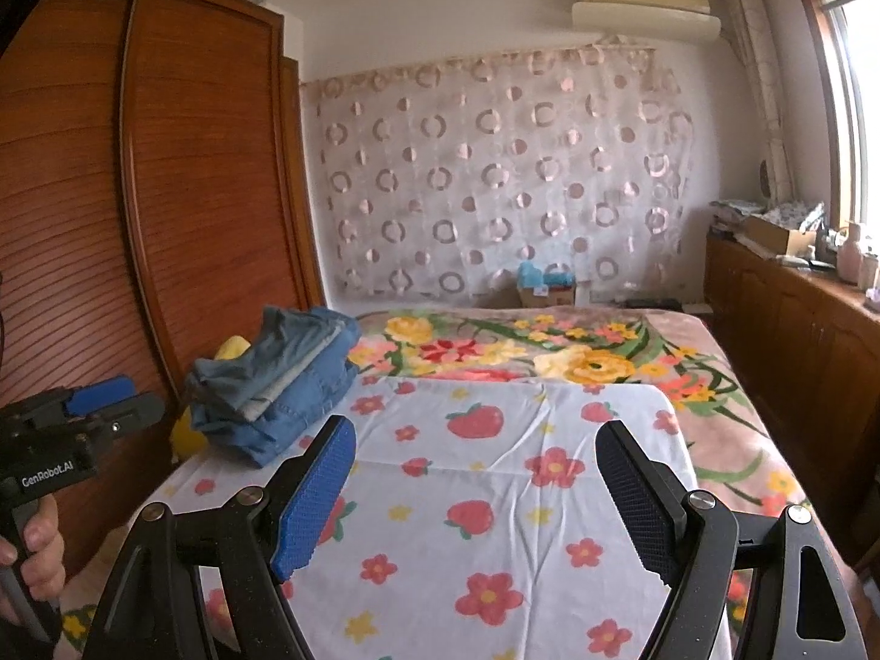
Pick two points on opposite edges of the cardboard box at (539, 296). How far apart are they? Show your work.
Actual size ≈ 29.8 cm
Edges: (520, 298), (574, 295)
Size in the image = √((574 − 520)² + (298 − 295)²) = 54 px
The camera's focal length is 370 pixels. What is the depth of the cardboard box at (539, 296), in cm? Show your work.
Depth = focal length × actual size / size in the image = 370 × 29.8 / 54 = 204.2 cm
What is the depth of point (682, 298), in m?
2.041
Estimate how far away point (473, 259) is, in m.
2.220
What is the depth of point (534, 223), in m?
2.093
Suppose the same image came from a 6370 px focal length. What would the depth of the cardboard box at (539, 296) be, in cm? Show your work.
Depth = focal length × actual size / size in the image = 6370 × 29.8 / 54 = 3515.3 cm
